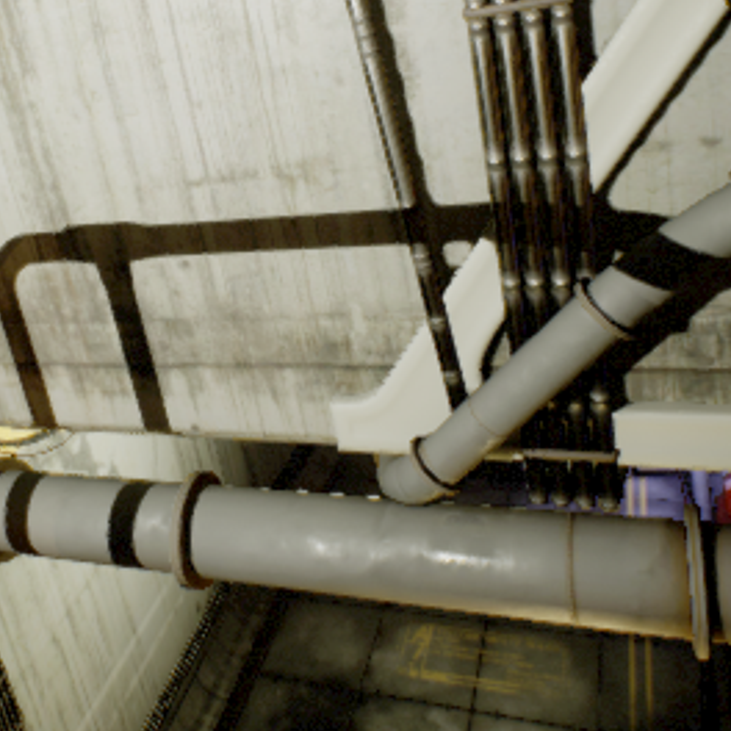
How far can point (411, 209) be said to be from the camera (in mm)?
4143

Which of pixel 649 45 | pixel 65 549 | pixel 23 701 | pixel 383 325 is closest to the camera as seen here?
pixel 649 45

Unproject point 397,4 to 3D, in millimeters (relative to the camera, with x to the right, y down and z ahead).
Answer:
(142, -1612, 3798)

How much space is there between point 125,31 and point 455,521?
9.68 feet

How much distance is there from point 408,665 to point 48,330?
946 cm

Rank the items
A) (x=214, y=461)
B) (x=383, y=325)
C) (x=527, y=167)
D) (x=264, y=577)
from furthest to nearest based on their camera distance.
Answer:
(x=214, y=461) → (x=264, y=577) → (x=383, y=325) → (x=527, y=167)

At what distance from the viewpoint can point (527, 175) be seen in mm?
3937

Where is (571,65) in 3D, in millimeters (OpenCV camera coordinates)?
(830, -1244, 3646)

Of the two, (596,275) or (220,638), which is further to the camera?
(220,638)

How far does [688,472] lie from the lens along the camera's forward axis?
1625cm

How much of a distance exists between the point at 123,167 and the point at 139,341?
1091 mm

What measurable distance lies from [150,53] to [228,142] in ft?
1.96

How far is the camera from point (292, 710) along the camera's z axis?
12955 mm

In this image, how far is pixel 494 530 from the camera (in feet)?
15.2

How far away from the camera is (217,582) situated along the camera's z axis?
13727 millimetres

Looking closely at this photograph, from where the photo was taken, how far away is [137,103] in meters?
4.35

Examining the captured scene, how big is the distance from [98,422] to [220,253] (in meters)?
1.58

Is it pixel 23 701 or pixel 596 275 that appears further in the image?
pixel 23 701

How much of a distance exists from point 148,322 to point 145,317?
37 mm

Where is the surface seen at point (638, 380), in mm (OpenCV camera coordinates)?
(1237, 25, 4490)

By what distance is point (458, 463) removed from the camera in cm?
452

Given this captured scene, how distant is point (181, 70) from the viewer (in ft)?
13.8

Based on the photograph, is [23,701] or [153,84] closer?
[153,84]
